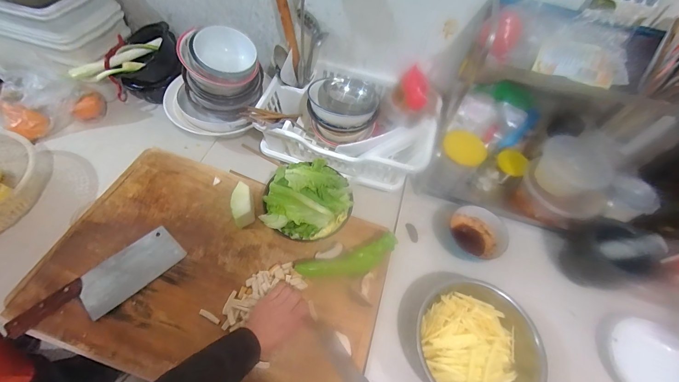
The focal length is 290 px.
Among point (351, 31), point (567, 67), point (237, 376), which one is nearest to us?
point (237, 376)

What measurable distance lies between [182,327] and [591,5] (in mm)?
986

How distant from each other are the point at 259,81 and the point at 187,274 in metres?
0.510

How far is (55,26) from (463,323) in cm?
115.7

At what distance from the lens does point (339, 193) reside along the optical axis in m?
0.649

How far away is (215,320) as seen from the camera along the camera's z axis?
0.585m

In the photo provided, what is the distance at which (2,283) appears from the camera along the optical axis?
0.676m

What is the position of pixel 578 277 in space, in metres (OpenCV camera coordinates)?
(0.556, 0.202, 0.685)

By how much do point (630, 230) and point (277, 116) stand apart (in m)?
0.833

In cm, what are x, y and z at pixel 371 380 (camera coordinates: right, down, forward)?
(6.2, 36.4, 56.6)

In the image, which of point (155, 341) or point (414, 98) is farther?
point (414, 98)

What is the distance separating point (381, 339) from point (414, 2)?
747mm

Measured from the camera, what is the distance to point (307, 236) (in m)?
0.607

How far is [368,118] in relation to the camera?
74.3cm

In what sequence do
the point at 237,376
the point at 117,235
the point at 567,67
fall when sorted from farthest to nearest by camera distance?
the point at 117,235 > the point at 567,67 > the point at 237,376

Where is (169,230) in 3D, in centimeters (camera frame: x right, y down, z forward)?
(-39.5, 9.2, 68.3)

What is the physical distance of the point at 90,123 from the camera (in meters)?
0.863

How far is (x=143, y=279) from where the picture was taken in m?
0.620

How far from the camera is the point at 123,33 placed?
0.860 meters

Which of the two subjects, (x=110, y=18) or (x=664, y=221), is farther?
(x=110, y=18)

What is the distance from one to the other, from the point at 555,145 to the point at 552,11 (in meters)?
0.303

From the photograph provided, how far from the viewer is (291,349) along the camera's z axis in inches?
22.31

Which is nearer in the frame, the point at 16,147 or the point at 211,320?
the point at 211,320
